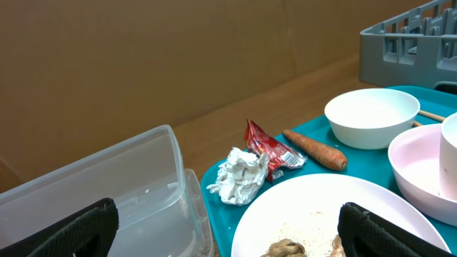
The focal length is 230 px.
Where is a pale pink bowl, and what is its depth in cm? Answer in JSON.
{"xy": [415, 145], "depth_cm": 27.1}
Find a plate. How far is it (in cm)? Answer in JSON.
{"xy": [310, 195], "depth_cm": 28.4}
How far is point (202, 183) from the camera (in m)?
0.359
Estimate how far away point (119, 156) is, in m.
0.361
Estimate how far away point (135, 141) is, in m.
0.359
